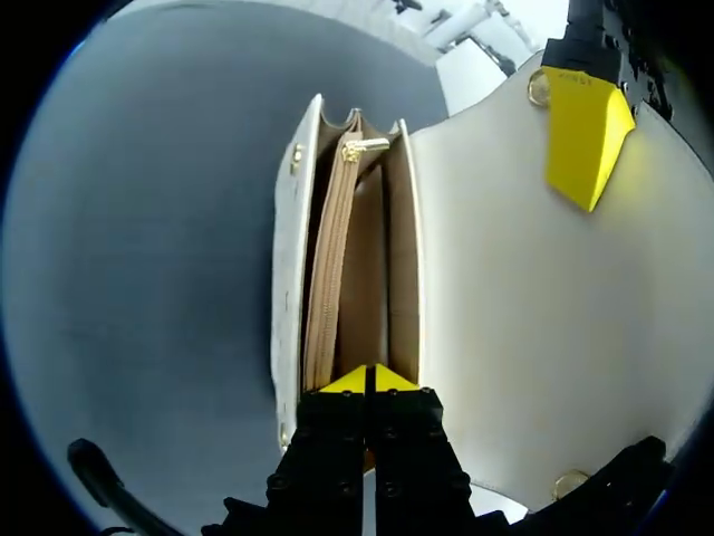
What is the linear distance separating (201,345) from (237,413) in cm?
6.9

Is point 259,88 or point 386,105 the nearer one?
point 259,88

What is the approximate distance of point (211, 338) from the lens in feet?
0.537

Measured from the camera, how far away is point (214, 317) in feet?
0.551

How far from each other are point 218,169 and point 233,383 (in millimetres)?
198

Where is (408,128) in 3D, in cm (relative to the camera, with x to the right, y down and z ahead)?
(6.5, -24.1, 32.7)

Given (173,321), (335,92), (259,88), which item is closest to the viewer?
(173,321)

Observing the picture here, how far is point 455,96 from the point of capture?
1.284ft

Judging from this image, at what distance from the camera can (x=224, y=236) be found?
0.586 feet

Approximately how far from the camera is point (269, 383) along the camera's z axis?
0.611 ft

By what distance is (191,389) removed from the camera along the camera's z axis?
0.145m

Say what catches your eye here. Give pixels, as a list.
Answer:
- zip pocket (326, 290)

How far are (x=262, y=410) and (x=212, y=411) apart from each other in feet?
0.160

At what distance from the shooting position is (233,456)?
0.151 metres

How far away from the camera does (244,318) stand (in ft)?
0.599

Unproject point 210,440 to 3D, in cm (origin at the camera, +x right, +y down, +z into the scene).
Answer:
(-14.7, 15.0, 14.3)

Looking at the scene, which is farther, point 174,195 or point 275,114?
point 275,114
